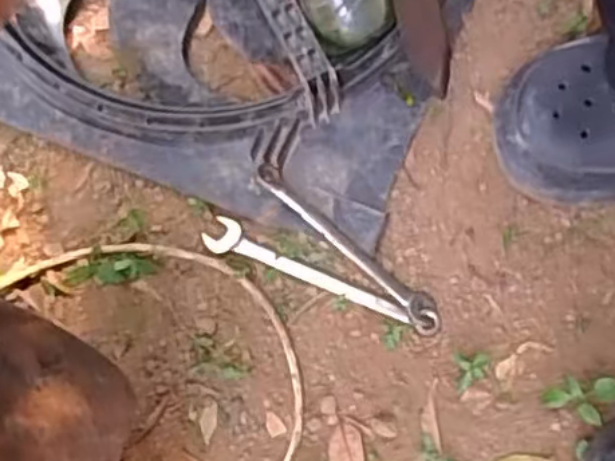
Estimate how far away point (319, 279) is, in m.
0.640
